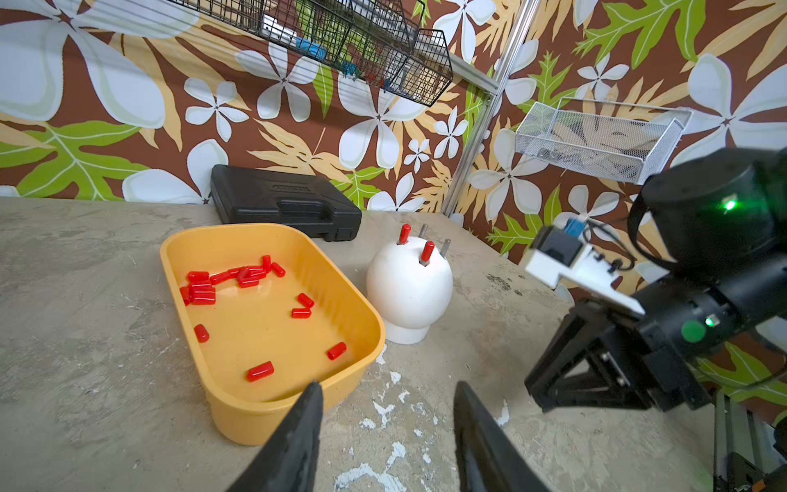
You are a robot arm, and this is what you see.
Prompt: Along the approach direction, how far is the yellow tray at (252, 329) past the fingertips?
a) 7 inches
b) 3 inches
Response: a) 7 inches

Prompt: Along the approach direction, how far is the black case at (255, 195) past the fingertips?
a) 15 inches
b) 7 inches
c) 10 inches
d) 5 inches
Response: a) 15 inches

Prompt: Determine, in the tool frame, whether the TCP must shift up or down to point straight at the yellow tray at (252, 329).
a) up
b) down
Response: b) down

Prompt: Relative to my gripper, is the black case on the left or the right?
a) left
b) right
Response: a) left

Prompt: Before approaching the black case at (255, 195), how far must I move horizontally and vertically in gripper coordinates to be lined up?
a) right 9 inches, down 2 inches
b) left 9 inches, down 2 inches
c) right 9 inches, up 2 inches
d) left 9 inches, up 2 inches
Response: b) left 9 inches, down 2 inches

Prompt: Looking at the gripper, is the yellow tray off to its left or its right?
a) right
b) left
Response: b) left

